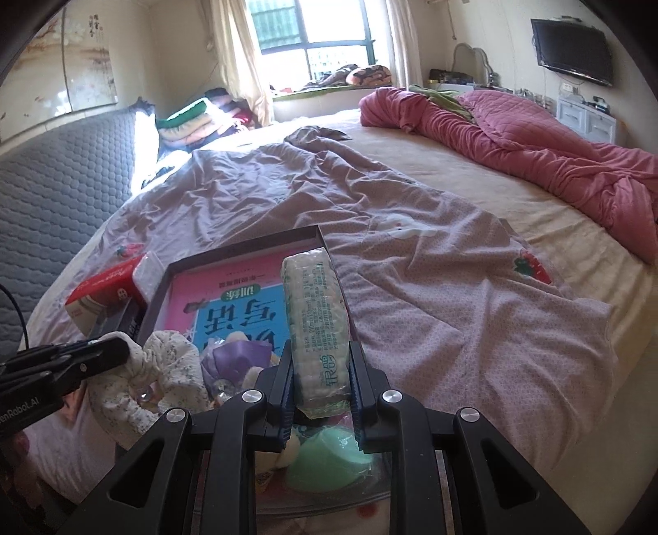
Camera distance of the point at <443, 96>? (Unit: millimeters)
roughly 774 millimeters
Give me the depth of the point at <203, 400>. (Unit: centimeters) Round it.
roughly 13 centimeters
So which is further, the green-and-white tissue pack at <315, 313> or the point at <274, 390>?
the green-and-white tissue pack at <315, 313>
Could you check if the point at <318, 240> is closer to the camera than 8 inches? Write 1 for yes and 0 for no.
0
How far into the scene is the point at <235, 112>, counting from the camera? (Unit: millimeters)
roughly 1890 millimeters
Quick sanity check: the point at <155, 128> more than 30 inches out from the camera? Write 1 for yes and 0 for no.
1
